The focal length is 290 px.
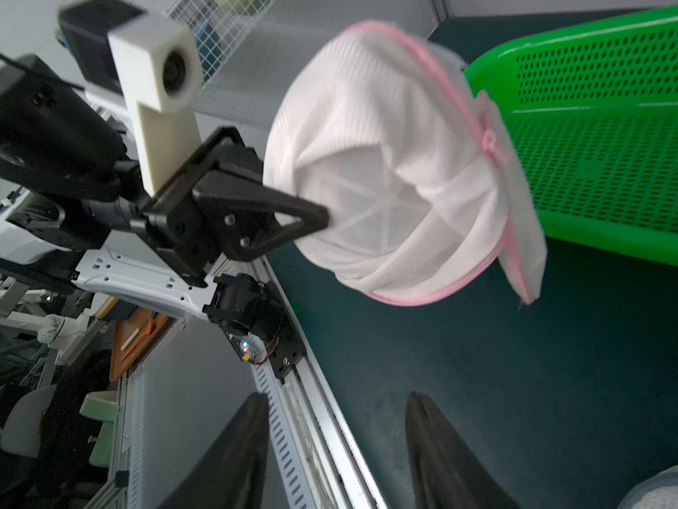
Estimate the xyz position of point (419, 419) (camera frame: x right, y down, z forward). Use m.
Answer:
(0.023, 0.044, 0.084)

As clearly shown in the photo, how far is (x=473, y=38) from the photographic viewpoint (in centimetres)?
64.3

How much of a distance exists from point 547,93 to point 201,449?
2.658 ft

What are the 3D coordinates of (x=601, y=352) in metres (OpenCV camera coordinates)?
(0.267, 0.093, 0.298)

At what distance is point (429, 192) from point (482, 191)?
0.026 meters

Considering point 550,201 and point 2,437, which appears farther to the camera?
point 2,437

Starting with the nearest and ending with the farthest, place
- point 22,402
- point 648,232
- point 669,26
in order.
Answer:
point 648,232 → point 669,26 → point 22,402

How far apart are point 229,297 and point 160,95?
0.361 meters

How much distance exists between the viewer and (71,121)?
18.5 cm

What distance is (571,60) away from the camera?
0.383m

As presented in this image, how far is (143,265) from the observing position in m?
0.423

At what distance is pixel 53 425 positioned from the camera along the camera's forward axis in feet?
4.098

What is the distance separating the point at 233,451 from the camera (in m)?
0.068

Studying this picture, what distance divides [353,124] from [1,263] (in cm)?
51.3

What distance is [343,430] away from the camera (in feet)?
1.336

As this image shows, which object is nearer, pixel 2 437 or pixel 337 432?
pixel 337 432

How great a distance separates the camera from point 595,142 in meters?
0.391

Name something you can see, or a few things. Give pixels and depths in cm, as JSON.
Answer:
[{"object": "pink edging", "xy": [487, 141], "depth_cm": 14.7}, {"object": "laundry bag", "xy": [377, 145], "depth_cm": 13.9}]
